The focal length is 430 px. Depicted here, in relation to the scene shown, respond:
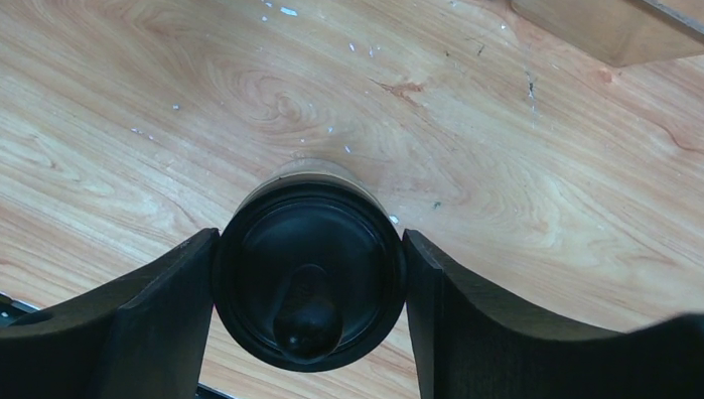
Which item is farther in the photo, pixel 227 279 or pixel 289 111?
pixel 289 111

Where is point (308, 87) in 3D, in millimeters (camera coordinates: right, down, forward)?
(-24, -61, 231)

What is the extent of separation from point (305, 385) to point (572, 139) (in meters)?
0.208

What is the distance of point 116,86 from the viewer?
222 mm

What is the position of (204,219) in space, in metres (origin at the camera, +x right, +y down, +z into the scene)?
(-0.082, 0.011, 0.237)

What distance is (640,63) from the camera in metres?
0.225

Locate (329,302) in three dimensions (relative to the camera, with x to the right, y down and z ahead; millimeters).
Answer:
(-6, 25, 108)

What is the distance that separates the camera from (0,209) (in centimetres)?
22.7

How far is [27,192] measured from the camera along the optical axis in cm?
22.6

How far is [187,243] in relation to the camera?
0.410 feet

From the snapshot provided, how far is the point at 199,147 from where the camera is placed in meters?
0.231

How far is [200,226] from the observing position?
237 mm

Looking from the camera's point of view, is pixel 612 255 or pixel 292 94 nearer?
pixel 292 94

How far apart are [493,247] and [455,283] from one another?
0.168m

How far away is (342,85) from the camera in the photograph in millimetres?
232

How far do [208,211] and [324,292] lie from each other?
14.3cm

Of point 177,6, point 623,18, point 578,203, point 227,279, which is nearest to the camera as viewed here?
point 227,279

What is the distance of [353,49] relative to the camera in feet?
0.755

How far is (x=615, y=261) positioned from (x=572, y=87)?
10.4 centimetres

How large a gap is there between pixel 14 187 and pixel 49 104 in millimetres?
50

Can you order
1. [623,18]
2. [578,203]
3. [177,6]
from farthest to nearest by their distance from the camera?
[578,203], [177,6], [623,18]

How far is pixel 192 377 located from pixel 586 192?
229 millimetres

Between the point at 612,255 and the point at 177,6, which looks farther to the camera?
the point at 612,255
